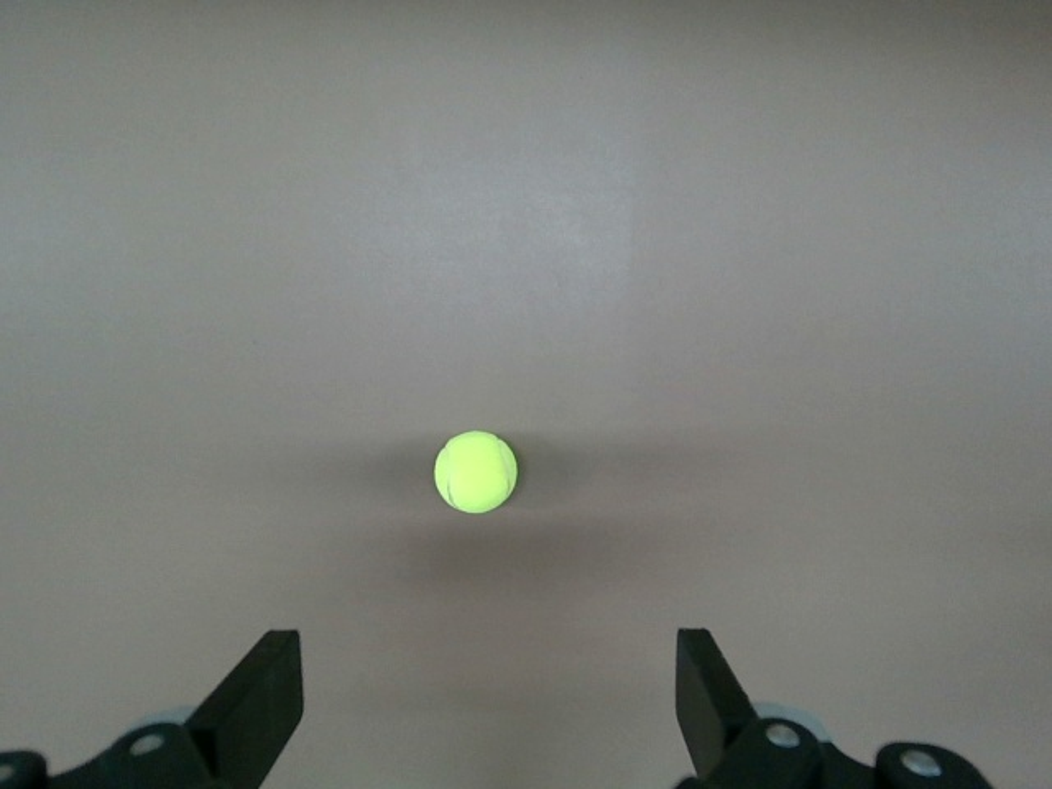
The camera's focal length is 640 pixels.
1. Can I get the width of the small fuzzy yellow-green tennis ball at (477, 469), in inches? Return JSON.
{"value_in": 2.4}
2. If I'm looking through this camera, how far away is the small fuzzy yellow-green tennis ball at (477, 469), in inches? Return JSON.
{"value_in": 18.7}
